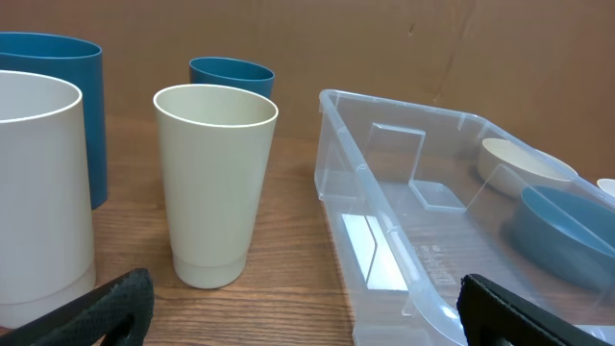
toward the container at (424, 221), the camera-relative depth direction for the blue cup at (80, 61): farther
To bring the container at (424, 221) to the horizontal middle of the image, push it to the left.
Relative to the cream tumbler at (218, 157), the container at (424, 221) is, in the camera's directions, 23cm to the right, 8cm down and 24cm forward.
